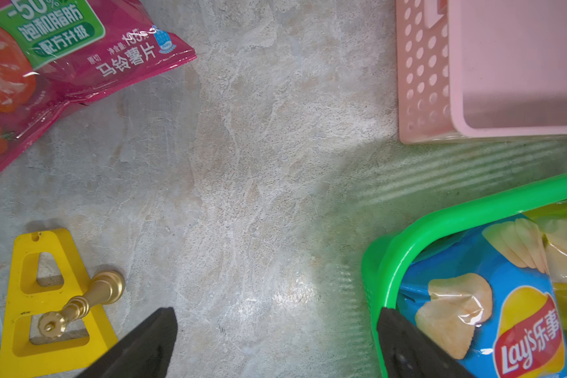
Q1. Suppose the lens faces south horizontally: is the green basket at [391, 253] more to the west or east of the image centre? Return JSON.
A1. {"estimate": "west"}

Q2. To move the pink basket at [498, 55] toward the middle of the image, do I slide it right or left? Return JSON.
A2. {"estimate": "left"}

